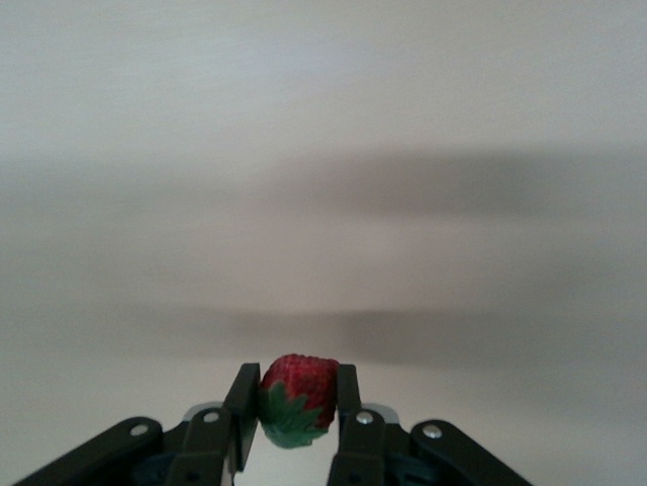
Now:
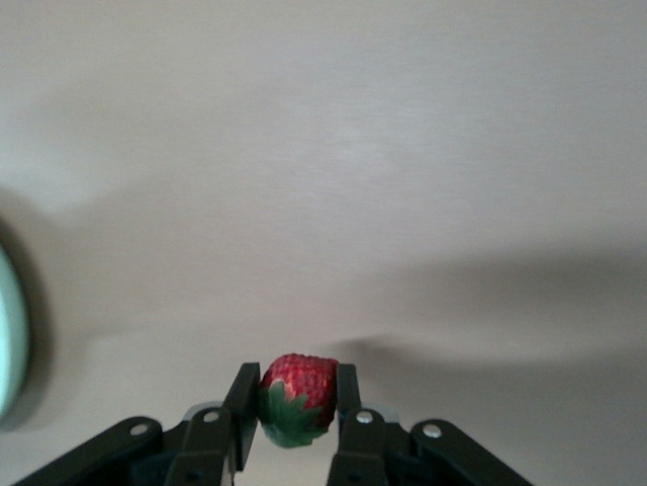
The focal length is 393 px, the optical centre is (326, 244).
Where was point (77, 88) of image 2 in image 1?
out of view
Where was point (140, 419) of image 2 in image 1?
on the gripper
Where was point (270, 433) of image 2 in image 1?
moved
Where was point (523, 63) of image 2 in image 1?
out of view
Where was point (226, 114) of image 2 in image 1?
out of view
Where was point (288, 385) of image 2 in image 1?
moved
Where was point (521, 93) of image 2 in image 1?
out of view
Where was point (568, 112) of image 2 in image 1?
out of view
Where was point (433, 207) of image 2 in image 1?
out of view
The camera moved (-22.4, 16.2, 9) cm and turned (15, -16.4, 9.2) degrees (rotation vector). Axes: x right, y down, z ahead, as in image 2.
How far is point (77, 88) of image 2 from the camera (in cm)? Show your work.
Match in image 1: out of view, so can't triangulate
Depth by eye: about 25.3 cm
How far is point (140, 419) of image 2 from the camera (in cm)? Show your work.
Match in image 1: it moves with the camera, so can't triangulate
Depth by eye: about 11.1 cm
